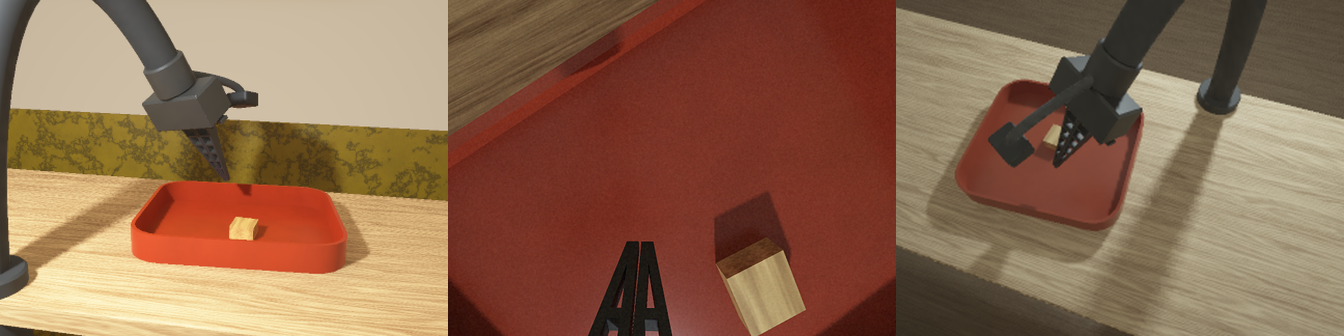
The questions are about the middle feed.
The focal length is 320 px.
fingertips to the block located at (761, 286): 9.6 cm
